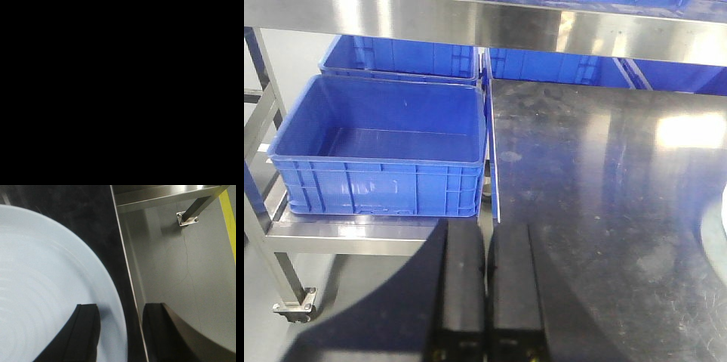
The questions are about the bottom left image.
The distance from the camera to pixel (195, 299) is 94.6 centimetres.
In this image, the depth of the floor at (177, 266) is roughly 97.4 centimetres.
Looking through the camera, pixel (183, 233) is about 100.0 centimetres away.
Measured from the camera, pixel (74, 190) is 15.1 centimetres away.
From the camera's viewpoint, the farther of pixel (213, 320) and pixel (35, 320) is pixel (213, 320).
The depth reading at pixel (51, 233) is 13.1 centimetres.
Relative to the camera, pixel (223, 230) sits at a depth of 100.1 centimetres.
